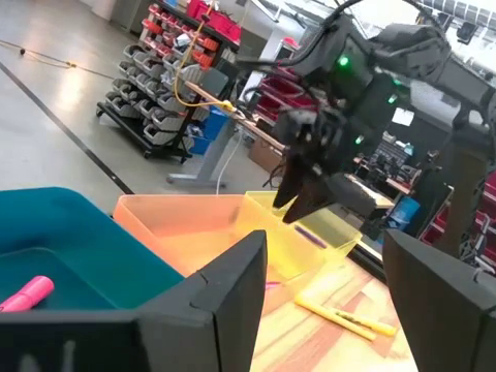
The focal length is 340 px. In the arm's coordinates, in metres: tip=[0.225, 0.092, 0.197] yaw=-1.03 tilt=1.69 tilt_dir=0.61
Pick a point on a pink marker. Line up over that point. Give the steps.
Pink marker: pixel (38, 288)
Going straight down, the gripper lands: below the image
Offset right in the image ≈ -0.138 m
Offset up in the image ≈ 0.140 m
Image right, in the arm's axes = (cos(yaw), sin(yaw)) = (cos(-1.03), sin(-1.03)) = (0.515, -0.857)
Image up, in the arm's axes = (-sin(yaw), cos(yaw)) = (0.857, 0.515)
Move = offset right × image right + offset up × image up = -0.138 × (0.515, -0.857) + 0.140 × (0.857, 0.515) = (0.049, 0.190) m
New position = tip + move = (0.225, 0.092) + (0.049, 0.190) = (0.274, 0.282) m
Distance to move = √(0.049² + 0.190²) = 0.196 m
Lined up already (within 0.02 m)? 0.196 ≥ 0.02, so no
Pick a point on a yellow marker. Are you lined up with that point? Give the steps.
Yellow marker: pixel (320, 310)
Going straight down, the gripper lands: below the image
Offset right in the image ≈ 0.143 m
Offset up in the image ≈ 0.341 m
Image right, in the arm's axes = (cos(yaw), sin(yaw)) = (cos(-1.03), sin(-1.03)) = (0.515, -0.857)
Image up, in the arm's axes = (-sin(yaw), cos(yaw)) = (0.857, 0.515)
Move = offset right × image right + offset up × image up = 0.143 × (0.515, -0.857) + 0.341 × (0.857, 0.515) = (0.366, 0.053) m
New position = tip + move = (0.225, 0.092) + (0.366, 0.053) = (0.591, 0.145) m
Distance to move = √(0.366² + 0.053²) = 0.370 m
Lined up (within 0.02 m)? 0.370 ≥ 0.02, so no
